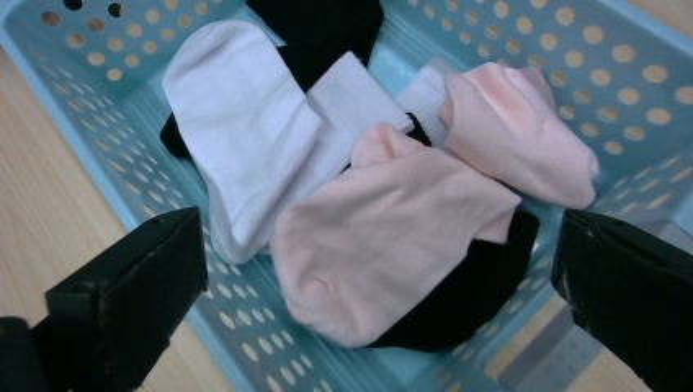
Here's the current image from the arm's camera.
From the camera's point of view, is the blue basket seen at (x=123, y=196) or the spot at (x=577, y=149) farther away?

the spot at (x=577, y=149)

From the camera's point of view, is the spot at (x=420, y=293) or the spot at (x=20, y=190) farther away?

the spot at (x=20, y=190)

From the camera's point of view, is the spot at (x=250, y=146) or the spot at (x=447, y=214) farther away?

the spot at (x=250, y=146)

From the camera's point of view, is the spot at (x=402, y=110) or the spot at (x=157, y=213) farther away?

the spot at (x=402, y=110)

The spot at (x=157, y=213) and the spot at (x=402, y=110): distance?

around 0.138m

